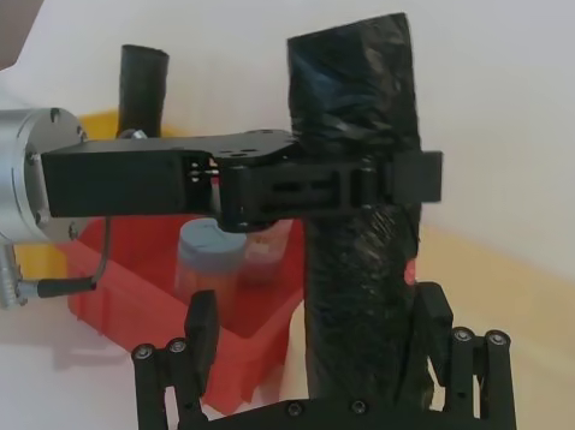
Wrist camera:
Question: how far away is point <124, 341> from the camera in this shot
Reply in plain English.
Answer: 34.0 cm or so.

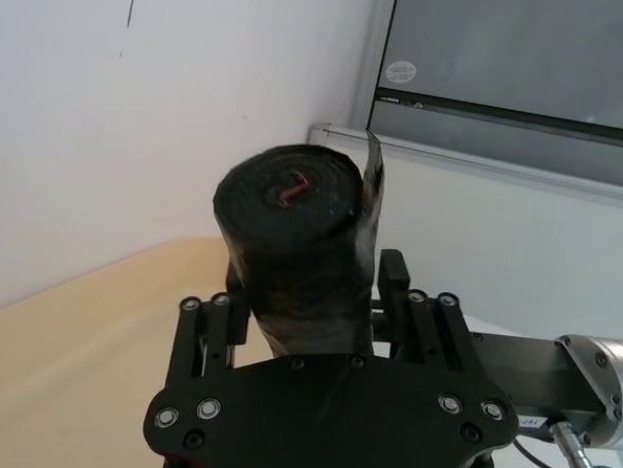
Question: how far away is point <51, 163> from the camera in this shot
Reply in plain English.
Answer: 33.7 cm or so.

